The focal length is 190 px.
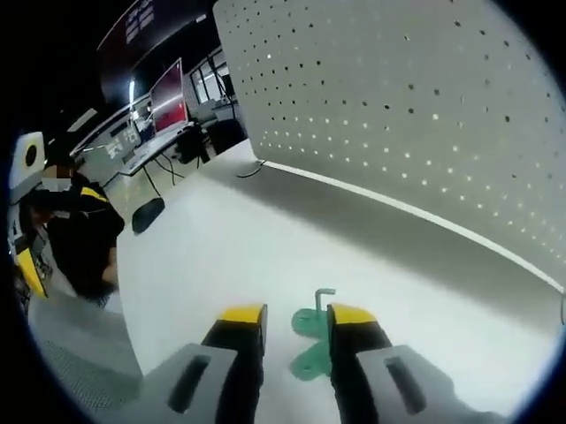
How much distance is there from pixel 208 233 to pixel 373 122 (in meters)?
0.261

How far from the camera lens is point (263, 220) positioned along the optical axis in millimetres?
251

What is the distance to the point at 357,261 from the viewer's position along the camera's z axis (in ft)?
0.589

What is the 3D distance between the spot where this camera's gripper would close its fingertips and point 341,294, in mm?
47

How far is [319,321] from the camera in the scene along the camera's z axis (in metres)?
0.142

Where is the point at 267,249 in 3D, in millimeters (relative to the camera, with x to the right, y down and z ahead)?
(-32, 38, 214)

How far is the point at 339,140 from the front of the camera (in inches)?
8.68

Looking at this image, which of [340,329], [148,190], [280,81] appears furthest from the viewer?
[148,190]

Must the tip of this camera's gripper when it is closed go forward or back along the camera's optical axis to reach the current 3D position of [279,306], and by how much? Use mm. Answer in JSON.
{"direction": "forward", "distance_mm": 33}

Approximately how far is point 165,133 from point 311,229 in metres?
0.700

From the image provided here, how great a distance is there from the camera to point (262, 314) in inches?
3.33

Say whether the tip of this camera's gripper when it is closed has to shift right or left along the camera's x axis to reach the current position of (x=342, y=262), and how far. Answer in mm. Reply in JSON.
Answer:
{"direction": "right", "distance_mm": 38}

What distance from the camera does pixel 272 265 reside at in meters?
0.197

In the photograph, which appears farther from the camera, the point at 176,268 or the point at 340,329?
the point at 176,268

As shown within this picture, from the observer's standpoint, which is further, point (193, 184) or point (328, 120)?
point (193, 184)

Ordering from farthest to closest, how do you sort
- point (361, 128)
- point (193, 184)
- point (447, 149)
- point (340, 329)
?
point (193, 184) > point (361, 128) > point (447, 149) > point (340, 329)

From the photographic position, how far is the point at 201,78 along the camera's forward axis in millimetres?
4196

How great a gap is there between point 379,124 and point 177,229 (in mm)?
338

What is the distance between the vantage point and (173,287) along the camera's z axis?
0.192 m

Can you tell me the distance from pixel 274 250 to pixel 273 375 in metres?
0.136

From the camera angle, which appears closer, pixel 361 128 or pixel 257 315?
pixel 257 315

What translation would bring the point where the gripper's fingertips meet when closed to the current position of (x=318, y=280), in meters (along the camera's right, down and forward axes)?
(0.012, 0.006, 0.046)

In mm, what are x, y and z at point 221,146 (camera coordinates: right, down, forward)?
(-1040, -1010, 2383)

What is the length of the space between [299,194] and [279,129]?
11.2 centimetres

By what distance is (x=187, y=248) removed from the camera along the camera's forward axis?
0.239 m

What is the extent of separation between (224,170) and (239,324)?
0.386m

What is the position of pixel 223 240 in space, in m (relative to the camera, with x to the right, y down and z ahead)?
(-0.096, 0.032, 0.238)
